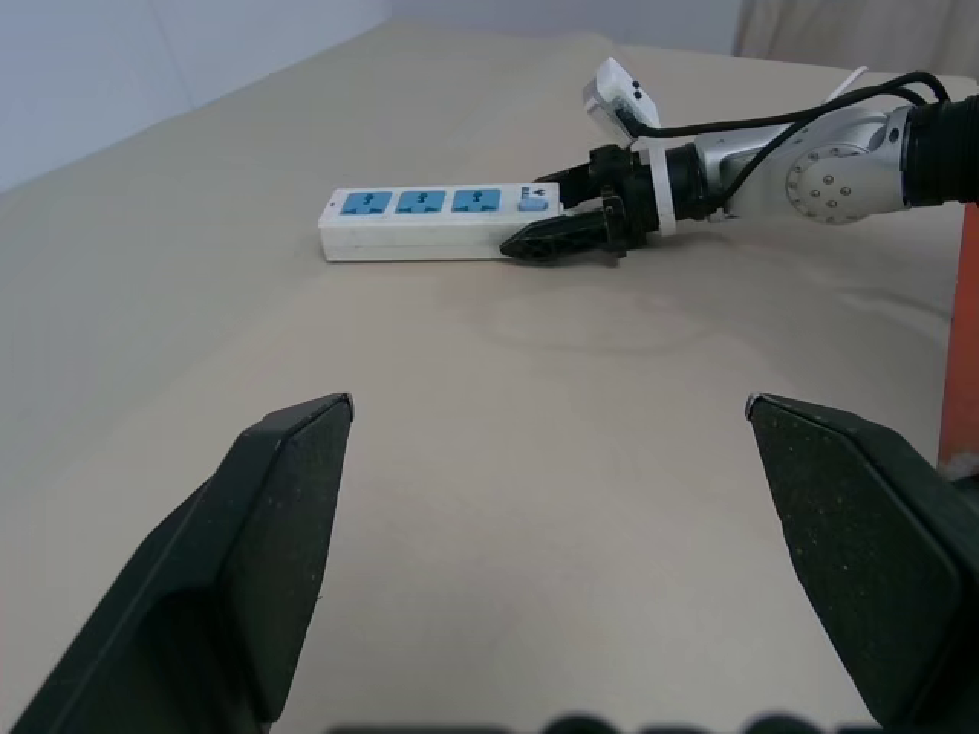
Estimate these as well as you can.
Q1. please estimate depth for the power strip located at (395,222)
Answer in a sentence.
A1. In camera coordinates, the power strip located at (395,222) has a depth of 0.434 m.

